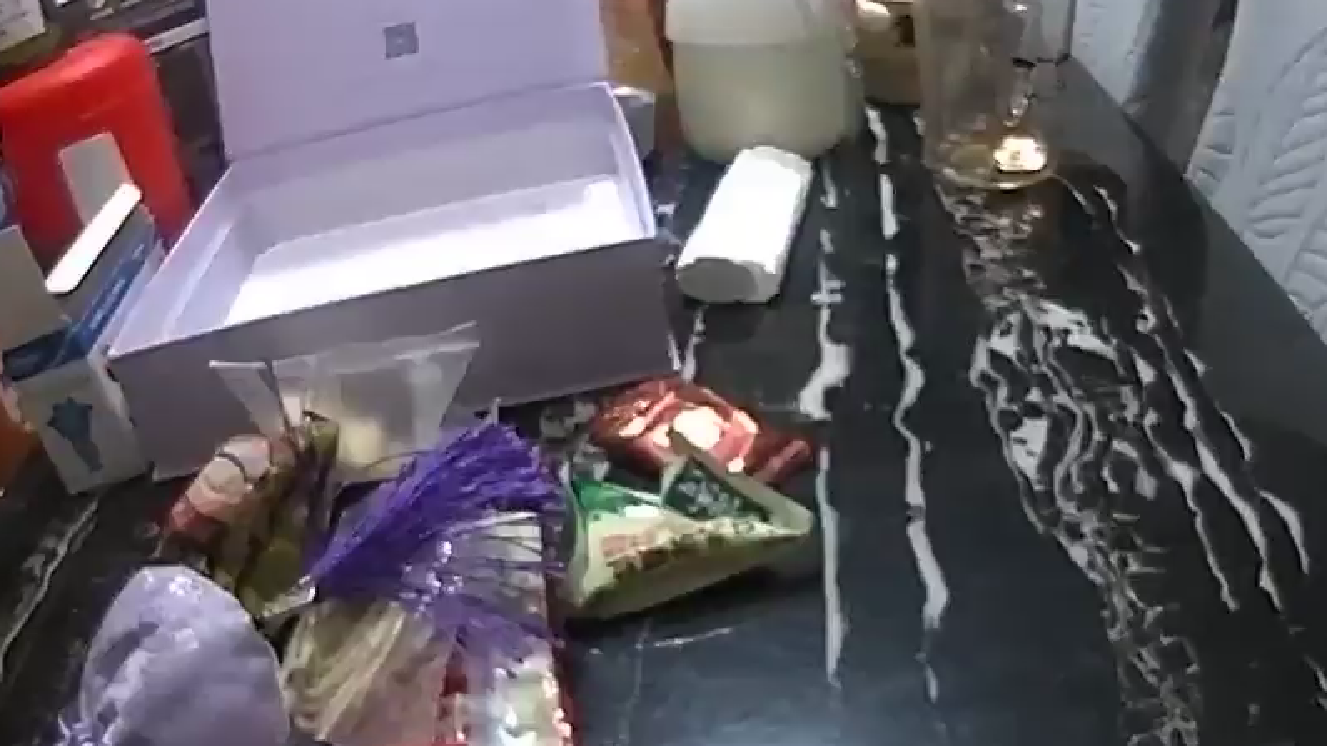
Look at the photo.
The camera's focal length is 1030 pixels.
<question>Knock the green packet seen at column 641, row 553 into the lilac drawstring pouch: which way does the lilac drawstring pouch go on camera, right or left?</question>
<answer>Left</answer>
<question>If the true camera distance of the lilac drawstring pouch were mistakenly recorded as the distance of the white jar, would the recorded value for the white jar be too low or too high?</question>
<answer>Too low</answer>
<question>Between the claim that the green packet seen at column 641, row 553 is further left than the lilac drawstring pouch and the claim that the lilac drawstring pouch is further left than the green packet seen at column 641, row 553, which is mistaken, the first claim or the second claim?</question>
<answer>The first claim</answer>
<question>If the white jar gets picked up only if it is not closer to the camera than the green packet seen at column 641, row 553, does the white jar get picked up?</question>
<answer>Yes</answer>
